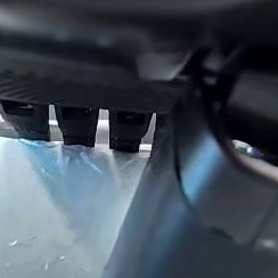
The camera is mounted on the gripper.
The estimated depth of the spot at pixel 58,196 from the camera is 9.7 cm.
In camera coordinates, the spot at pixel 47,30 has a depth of 5.3 cm.
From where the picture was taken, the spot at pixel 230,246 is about 5.5 cm away.
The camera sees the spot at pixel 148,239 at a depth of 6.1 cm.
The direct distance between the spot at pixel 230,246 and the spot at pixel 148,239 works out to 1.5 cm.
